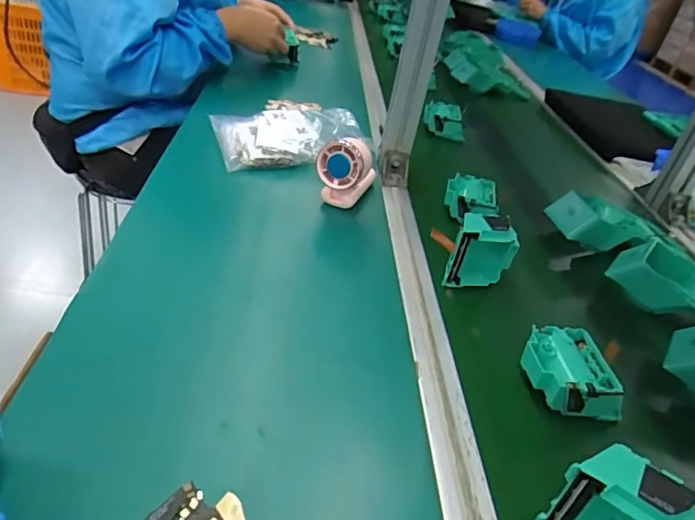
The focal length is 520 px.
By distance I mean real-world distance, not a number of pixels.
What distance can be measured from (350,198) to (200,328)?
0.243 m

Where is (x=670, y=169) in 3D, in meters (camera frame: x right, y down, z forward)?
(0.518, -0.144, 0.838)

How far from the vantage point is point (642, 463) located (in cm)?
32.5

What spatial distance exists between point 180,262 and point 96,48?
0.456 m

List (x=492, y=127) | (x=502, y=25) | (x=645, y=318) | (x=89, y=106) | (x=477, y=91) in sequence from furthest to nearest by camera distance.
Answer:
(x=502, y=25), (x=477, y=91), (x=492, y=127), (x=89, y=106), (x=645, y=318)

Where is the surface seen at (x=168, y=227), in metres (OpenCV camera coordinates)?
(-0.228, -0.042, 0.665)

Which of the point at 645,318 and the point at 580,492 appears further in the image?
the point at 645,318

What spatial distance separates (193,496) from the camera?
328 mm

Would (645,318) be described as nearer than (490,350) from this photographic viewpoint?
No

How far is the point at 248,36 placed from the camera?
3.347ft

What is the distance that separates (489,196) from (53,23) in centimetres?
80.0

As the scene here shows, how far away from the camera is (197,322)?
1.959 ft

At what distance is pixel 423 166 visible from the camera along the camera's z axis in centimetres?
95.0

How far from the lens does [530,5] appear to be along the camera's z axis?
2.092 metres

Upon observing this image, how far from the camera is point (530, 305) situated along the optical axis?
1.997 feet

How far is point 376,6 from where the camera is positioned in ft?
6.228

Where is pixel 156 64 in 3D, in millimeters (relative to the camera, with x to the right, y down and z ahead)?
(-323, -332, 884)

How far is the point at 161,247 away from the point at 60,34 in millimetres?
533

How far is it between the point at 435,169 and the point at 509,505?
0.674 m

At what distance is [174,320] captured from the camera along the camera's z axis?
0.599 metres

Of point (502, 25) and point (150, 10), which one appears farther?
point (502, 25)

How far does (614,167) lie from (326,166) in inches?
25.34

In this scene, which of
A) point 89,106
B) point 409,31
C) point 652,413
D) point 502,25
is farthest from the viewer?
point 502,25
